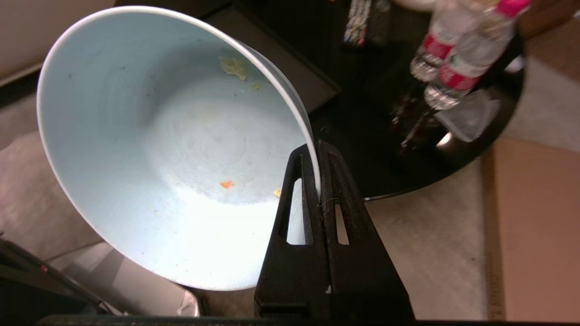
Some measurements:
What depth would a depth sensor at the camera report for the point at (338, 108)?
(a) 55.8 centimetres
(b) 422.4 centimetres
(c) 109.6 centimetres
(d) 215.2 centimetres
(a)
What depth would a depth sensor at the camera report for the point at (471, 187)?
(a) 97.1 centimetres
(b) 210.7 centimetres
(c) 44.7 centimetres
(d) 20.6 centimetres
(a)
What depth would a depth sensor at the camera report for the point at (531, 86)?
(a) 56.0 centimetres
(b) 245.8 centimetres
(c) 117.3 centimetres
(c)
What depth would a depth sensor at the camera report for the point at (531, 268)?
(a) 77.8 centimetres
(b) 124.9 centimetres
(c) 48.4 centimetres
(a)
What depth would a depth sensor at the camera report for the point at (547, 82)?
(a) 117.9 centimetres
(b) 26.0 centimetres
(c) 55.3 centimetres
(a)
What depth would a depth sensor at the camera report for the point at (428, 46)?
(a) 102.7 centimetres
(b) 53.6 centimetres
(b)
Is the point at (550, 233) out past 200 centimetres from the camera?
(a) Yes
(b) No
(b)
